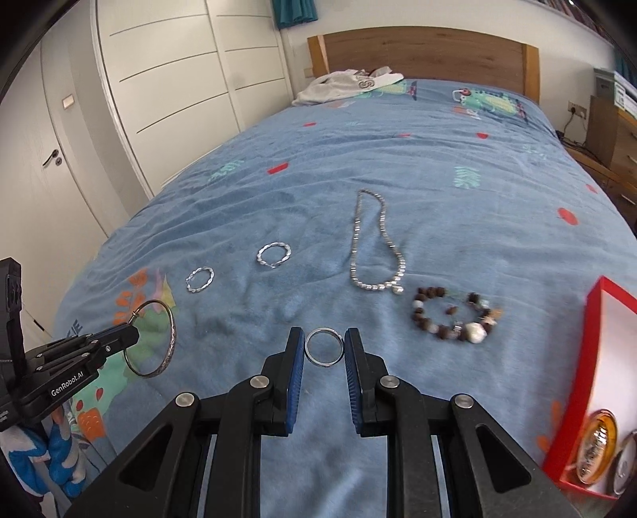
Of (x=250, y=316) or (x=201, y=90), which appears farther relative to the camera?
(x=201, y=90)

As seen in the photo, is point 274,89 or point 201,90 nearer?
point 201,90

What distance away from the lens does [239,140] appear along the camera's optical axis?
2.523 ft

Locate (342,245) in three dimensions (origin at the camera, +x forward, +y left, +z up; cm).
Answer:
(26.7, -2.0, 2.9)

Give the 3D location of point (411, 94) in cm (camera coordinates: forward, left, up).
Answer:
(90.6, -42.5, 86.0)

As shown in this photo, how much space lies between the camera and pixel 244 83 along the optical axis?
3.833 ft

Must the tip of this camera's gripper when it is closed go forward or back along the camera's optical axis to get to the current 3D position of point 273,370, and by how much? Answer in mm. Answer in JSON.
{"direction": "back", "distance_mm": 47}

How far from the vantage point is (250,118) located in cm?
132.9

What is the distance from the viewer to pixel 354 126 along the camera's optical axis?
0.608m

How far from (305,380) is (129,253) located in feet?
1.512

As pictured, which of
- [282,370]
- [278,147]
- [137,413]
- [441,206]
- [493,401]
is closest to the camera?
[282,370]

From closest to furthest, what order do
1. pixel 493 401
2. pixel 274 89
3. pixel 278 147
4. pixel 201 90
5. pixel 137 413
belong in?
pixel 493 401 < pixel 137 413 < pixel 278 147 < pixel 201 90 < pixel 274 89

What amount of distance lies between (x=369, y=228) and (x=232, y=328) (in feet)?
0.608

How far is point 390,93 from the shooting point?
0.949 meters

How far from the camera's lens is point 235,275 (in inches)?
10.69

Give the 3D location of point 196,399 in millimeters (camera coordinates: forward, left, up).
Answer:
(61, 39, -39)

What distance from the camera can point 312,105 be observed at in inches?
41.22

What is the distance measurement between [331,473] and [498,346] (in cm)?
16.0

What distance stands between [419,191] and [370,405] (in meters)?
0.325

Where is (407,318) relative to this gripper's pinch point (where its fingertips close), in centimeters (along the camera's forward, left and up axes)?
(6.4, -6.8, -0.3)

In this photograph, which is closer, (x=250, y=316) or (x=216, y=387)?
(x=216, y=387)

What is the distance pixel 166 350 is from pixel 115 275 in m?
0.261

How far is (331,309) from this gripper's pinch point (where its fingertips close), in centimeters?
8.7

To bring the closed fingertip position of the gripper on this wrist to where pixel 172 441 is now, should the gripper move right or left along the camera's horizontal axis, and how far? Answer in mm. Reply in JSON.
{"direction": "left", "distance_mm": 39}

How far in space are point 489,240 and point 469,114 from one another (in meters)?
0.816

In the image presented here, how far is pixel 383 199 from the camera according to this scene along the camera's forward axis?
1.034ft

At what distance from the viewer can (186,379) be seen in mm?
196
